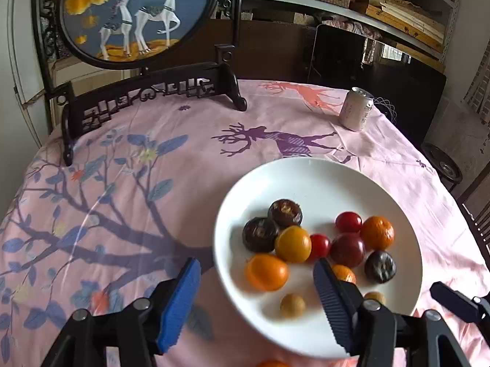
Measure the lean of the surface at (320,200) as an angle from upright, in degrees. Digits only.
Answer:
85
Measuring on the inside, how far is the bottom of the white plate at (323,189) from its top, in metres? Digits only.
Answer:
0.029
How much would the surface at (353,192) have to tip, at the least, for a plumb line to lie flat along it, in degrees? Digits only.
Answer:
57
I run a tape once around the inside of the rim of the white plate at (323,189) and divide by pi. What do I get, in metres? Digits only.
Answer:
0.241
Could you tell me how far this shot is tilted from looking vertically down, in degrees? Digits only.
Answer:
44
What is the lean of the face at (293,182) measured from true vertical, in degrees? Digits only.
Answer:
58
